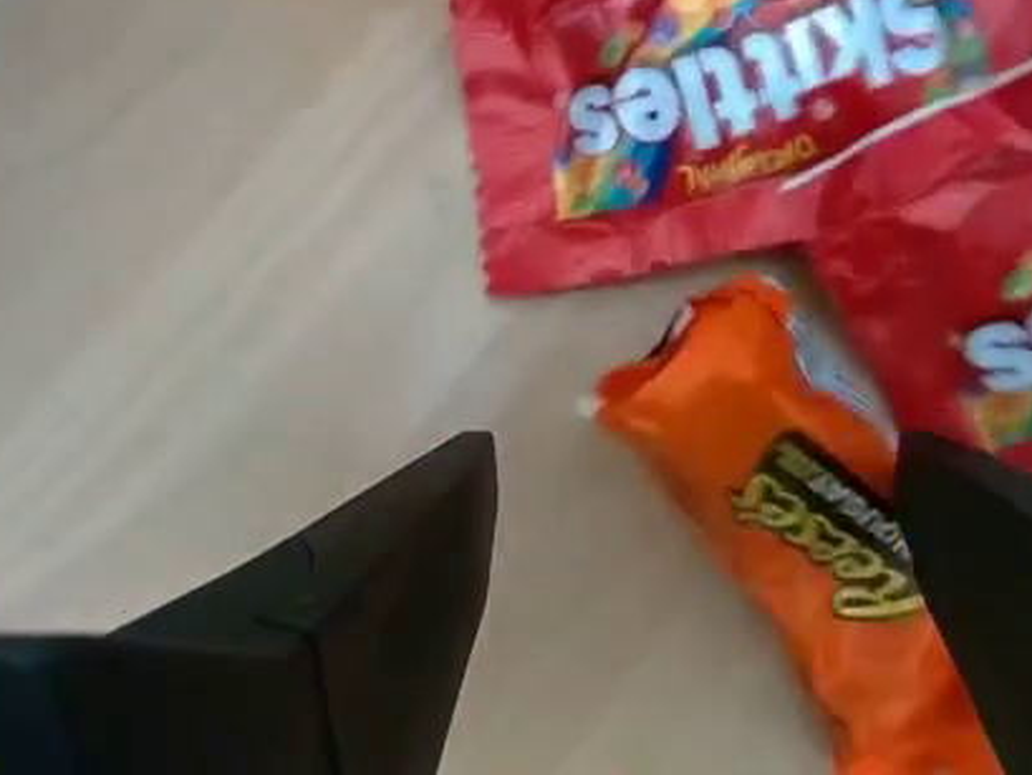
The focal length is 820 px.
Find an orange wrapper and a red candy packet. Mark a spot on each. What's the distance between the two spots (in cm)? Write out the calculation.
Orange wrapper: pixel (743, 412), depth ≈ 10.5 cm
Red candy packet: pixel (715, 13), depth ≈ 11.7 cm
Gap across the image ≈ 5.6 cm
Depth gap = 11.7 − 10.5 = 1.2 cm
Straight-line distance = √(gap across the image² + depth gap²) = √(5.6² + 1.2²) = 5.7 cm
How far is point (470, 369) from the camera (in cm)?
12.5
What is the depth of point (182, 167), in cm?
12.5
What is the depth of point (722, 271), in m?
0.13
